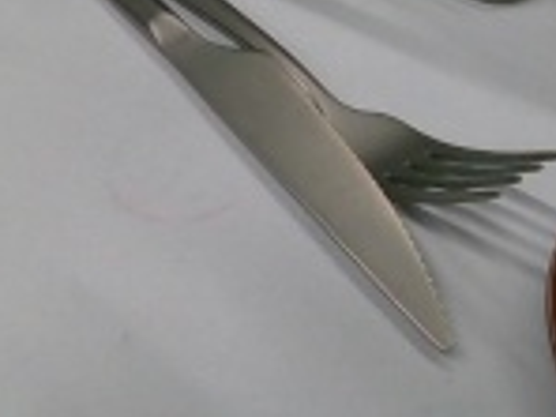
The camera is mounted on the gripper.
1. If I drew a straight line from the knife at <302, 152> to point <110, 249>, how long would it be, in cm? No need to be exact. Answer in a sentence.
The actual distance between the knife at <302, 152> and point <110, 249> is close to 5 centimetres.
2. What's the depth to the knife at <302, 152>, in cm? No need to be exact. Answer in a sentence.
The knife at <302, 152> is at a depth of 19 centimetres.
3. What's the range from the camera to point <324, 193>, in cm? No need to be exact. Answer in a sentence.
Point <324, 193> lies at roughly 19 centimetres from the camera.
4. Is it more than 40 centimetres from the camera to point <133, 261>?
no
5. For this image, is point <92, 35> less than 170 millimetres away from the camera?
no
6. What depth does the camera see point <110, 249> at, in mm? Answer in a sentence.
Point <110, 249> lies at roughly 185 millimetres from the camera.
